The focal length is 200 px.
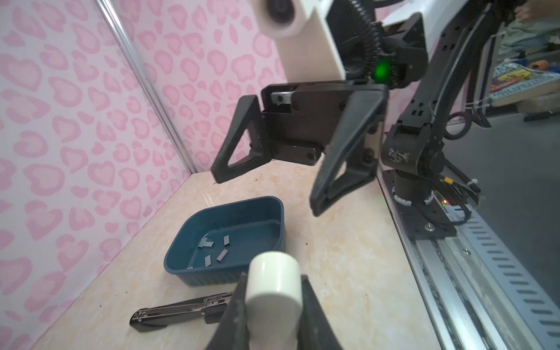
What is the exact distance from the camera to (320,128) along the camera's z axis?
0.17 metres

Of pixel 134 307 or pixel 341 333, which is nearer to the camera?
pixel 341 333

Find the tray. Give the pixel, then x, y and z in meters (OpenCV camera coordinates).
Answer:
(236,212), at (-0.088, 0.087, 0.479)

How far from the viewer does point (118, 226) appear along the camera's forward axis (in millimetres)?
600

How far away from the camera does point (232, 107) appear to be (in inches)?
29.22

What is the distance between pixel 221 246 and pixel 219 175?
34.9 centimetres

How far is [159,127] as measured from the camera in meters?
0.78

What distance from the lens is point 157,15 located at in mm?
632

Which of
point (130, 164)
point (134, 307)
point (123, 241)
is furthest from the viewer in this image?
point (130, 164)

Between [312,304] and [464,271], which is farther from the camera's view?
[464,271]

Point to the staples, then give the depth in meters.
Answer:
(222, 255), 0.431 meters

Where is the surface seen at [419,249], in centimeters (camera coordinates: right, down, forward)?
(24.7, 11.8, 32.9)

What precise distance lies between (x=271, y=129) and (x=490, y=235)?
390 millimetres

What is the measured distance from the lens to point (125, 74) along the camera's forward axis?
2.227 feet

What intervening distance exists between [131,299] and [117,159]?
407 millimetres

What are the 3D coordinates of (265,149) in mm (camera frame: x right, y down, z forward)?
(-7, -24, 202)

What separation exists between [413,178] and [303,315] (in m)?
0.38

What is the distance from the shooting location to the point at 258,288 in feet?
0.23

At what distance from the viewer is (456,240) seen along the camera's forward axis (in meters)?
0.32
